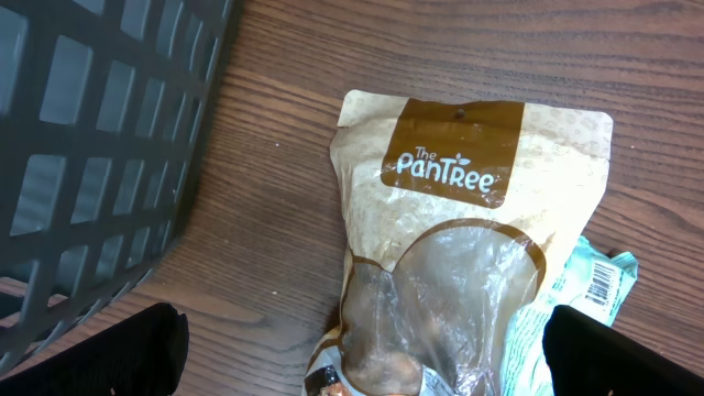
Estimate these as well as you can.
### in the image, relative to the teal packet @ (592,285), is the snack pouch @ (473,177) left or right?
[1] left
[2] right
1

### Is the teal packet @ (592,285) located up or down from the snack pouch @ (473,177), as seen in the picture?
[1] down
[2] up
1

